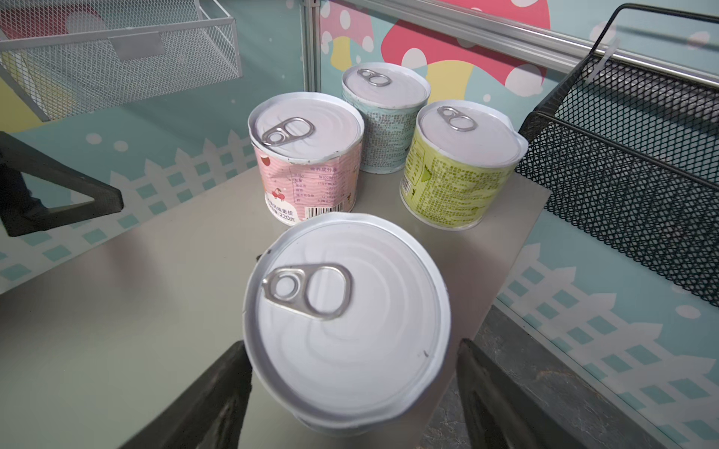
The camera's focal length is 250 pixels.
Q1. Would you say the black basket or the green can at pixel (463, 163) is farther from the camera?
A1. black basket

Q2. Tell me how far into the scene the blue can at pixel (346, 326) sits, measured from the camera. (Unit: mm) Digits only.
A2. 88

Q3. For this image, determine the depth of the counter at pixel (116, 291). (Unit: mm) Digits only.
A3. 148

Q4. I'm wondering whether the green can at pixel (463, 163) is less wide than 150mm.
A4. yep

Q5. What's the camera's distance to the pink can at pixel (307, 155)? (Unit: mm) Digits only.
A5. 149

Q6. What is the direct line distance between the pink can at pixel (307, 155) and the counter? (Unit: mm) Digits only.
A6. 135

